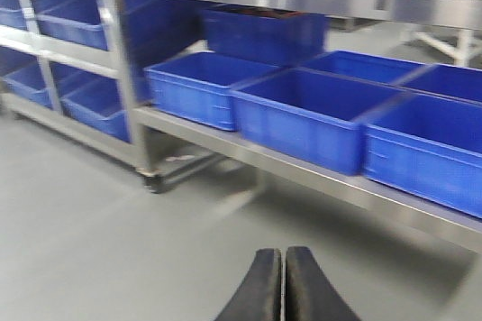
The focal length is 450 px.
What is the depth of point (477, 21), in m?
0.828
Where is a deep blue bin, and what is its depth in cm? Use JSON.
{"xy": [277, 42], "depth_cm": 168.6}
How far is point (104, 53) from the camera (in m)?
1.762
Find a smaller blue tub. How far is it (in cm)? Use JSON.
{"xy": [369, 68], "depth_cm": 175.6}
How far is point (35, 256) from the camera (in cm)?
157.0
